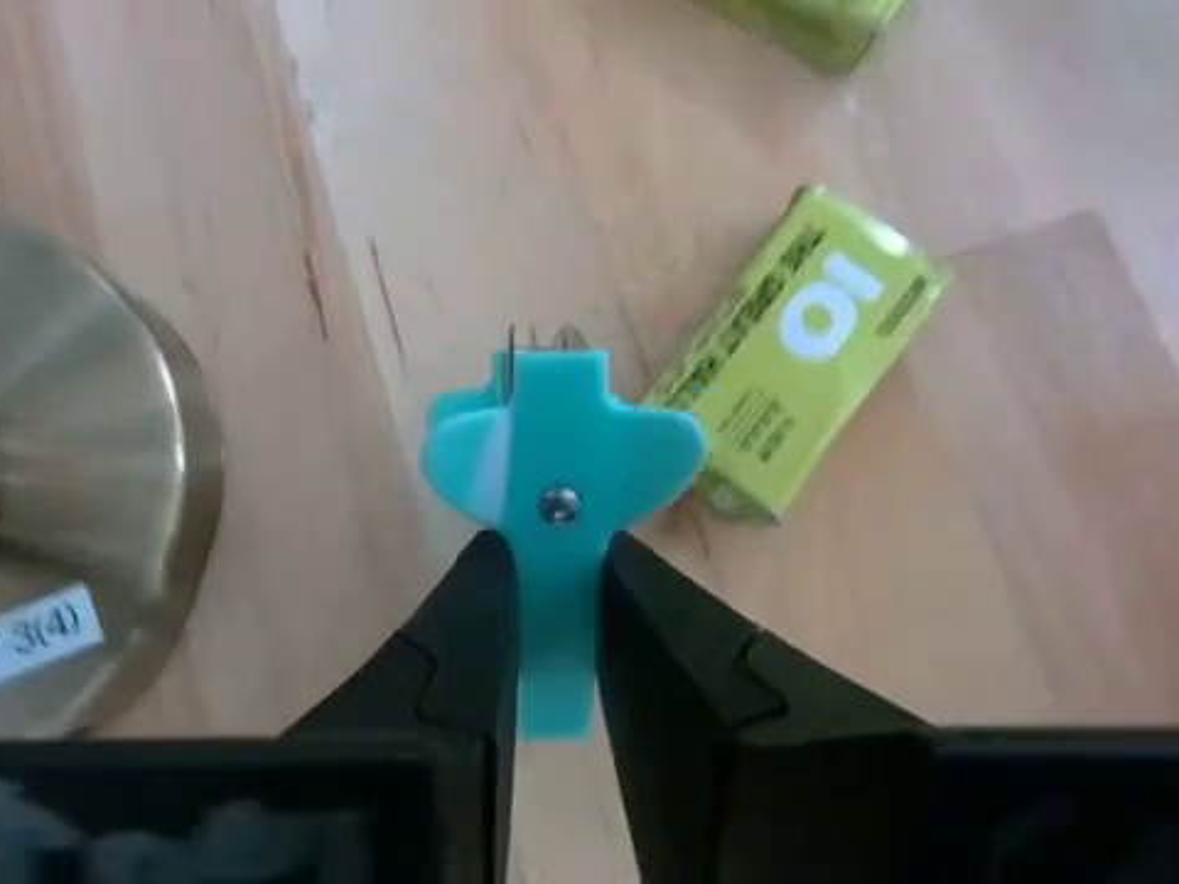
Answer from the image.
Question: please estimate depth for the yellow-green staple box at pixel (799, 342)
Answer: 5.0 inches

Question: Could you tell me the width of the yellow-green staple box at pixel (799, 342)?
Answer: 1.0 inches

